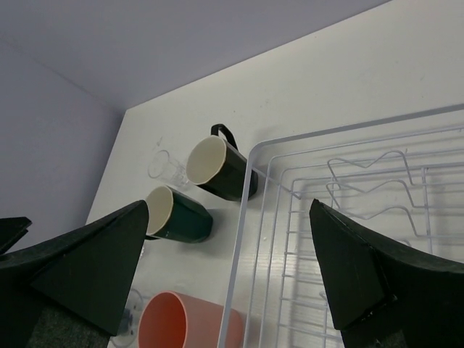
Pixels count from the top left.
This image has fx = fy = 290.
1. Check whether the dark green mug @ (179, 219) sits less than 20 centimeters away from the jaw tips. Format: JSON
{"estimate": false}
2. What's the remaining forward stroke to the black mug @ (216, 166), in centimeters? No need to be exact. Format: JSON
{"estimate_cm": 19}
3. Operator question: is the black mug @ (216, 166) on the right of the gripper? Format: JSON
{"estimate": false}
